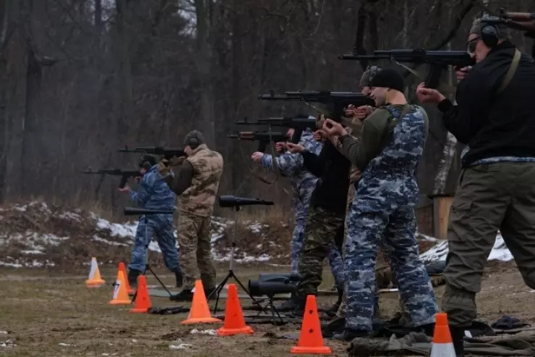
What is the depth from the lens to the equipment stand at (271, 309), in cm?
1401.9
